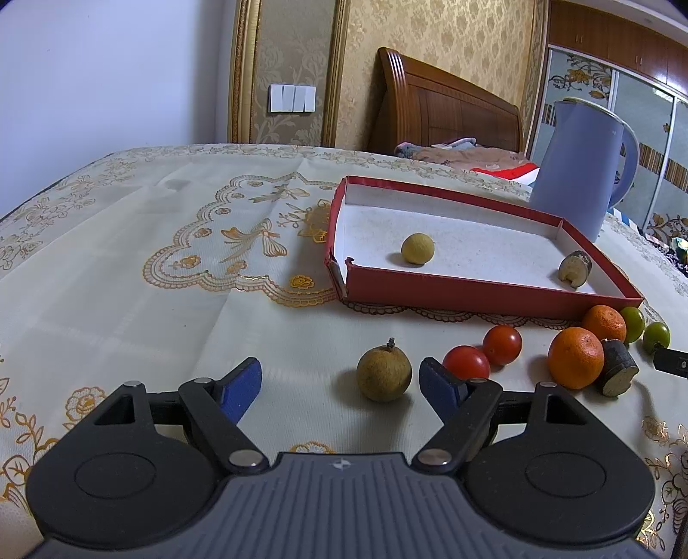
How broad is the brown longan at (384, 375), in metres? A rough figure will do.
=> 0.03 metres.
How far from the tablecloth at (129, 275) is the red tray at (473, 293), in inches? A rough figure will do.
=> 10 inches.
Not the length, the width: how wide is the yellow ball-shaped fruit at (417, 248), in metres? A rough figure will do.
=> 0.03 metres.
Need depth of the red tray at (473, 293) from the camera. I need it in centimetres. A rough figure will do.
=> 21 centimetres.
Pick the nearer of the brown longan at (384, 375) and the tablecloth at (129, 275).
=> The brown longan.
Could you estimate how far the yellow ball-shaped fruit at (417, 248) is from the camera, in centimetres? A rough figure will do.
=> 26 centimetres.
